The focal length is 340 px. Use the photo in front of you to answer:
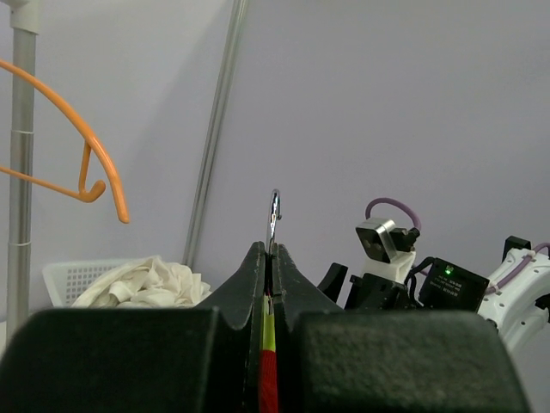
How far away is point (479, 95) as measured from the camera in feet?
2.328

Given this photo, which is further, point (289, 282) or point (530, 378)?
point (530, 378)

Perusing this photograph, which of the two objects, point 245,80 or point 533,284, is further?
point 245,80

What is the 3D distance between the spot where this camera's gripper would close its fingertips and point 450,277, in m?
0.267

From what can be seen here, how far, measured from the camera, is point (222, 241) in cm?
105.0

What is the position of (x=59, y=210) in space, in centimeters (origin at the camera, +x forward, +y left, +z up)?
(68.6, 44.7, -0.1)

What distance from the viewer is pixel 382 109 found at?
80.3 centimetres

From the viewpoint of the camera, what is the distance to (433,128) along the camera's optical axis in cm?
75.5

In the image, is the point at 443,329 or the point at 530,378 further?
the point at 530,378

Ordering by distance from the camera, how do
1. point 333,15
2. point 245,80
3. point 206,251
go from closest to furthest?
1. point 333,15
2. point 245,80
3. point 206,251

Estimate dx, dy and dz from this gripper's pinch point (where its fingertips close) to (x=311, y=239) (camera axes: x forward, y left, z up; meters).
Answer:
(0.763, -0.098, -0.062)

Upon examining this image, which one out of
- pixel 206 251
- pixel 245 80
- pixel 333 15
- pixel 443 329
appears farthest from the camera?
pixel 206 251

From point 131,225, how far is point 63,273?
197 millimetres

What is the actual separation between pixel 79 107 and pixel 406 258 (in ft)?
2.194

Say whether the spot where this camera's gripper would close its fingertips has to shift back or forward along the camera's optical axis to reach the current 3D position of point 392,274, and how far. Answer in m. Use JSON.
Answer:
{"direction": "forward", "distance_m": 0.174}

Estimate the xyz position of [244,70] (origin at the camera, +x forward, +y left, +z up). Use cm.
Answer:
(97.4, 9.3, 40.4)

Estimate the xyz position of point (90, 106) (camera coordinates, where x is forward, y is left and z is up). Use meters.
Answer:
(0.683, 0.382, 0.213)

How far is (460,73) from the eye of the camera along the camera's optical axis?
2.372ft

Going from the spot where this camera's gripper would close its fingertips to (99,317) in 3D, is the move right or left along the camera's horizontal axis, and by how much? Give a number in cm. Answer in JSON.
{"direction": "left", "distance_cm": 1.6}

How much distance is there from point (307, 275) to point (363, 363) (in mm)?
914

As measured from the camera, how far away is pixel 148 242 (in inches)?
36.72

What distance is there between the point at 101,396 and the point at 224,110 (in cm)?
104.3

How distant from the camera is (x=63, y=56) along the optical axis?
61.1 centimetres

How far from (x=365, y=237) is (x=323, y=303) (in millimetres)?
277

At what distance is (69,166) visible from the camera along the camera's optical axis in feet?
2.224

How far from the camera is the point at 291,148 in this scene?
922mm

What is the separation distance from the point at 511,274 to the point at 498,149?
35.6 centimetres
